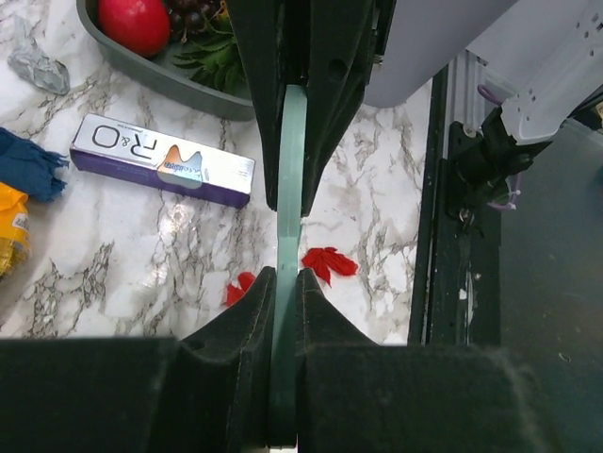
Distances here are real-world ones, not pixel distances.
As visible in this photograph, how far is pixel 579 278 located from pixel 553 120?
0.356m

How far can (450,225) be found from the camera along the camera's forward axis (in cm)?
58.5

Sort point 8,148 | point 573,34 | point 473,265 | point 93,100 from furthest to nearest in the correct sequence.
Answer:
point 473,265
point 93,100
point 573,34
point 8,148

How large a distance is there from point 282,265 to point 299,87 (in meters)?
0.082

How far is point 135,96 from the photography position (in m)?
0.454

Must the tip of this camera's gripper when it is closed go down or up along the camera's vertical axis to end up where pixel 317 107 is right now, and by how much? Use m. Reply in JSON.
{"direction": "up", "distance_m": 0.073}

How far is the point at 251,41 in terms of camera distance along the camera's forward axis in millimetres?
148

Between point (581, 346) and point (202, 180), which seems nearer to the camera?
point (202, 180)

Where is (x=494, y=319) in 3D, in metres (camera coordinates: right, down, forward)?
(0.285, 0.132, 0.550)

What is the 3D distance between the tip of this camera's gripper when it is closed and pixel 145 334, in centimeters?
28.4

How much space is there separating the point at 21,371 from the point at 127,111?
479 mm

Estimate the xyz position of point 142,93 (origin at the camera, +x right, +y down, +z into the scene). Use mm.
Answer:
(-202, -172, 459)

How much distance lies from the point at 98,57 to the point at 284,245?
44.9 centimetres

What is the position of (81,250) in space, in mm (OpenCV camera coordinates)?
(-228, 20, 375)

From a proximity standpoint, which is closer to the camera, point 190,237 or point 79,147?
point 79,147

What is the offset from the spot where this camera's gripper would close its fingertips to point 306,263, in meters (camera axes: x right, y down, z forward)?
(0.010, 0.022, 0.308)

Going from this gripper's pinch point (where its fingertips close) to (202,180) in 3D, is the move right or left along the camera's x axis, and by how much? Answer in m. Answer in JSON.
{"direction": "left", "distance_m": 0.107}

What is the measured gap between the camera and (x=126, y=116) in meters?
0.441

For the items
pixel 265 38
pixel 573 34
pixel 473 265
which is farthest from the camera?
pixel 473 265

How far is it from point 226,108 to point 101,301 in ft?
0.857

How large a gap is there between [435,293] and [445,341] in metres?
0.067

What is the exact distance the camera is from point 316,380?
3.3 cm

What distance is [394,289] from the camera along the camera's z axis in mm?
505

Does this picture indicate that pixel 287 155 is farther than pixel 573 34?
No

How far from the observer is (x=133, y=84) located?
0.459m

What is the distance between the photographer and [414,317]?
1.663ft

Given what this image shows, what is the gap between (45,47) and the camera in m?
0.432
